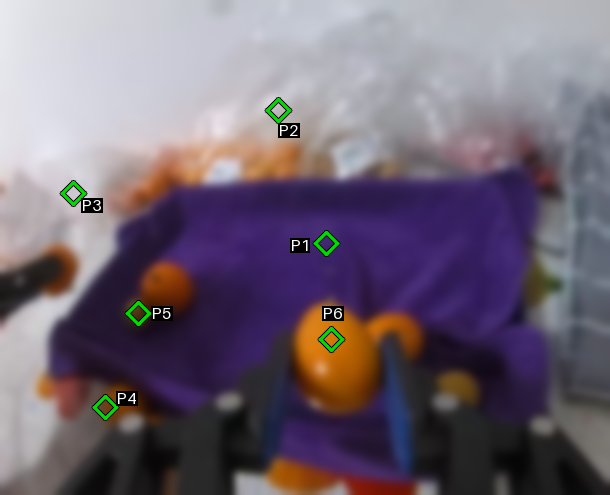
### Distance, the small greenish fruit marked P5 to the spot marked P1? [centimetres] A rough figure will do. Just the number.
16

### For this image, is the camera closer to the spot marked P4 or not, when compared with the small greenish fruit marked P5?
yes

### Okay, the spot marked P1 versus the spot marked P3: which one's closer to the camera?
spot marked P1

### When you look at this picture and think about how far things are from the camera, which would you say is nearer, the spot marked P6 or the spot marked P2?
spot marked P6

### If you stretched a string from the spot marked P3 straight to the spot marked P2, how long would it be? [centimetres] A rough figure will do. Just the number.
30

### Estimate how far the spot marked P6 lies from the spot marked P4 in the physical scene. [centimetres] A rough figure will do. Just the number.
17

